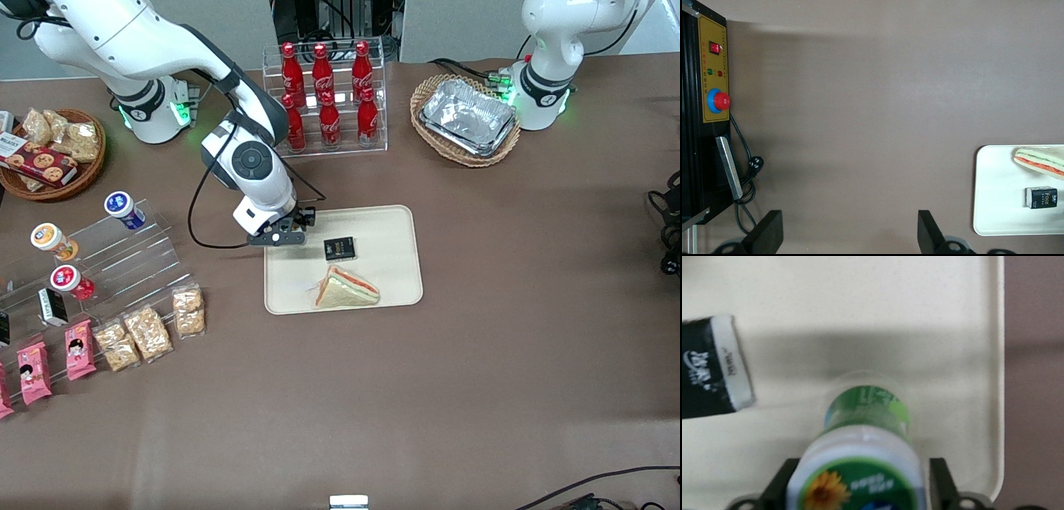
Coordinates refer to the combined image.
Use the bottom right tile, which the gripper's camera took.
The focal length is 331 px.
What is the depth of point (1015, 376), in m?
0.197
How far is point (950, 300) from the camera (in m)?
0.186
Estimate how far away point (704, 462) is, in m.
0.218
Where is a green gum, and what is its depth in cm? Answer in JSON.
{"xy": [858, 501], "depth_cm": 12.1}
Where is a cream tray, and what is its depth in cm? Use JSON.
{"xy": [894, 279], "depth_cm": 18.5}
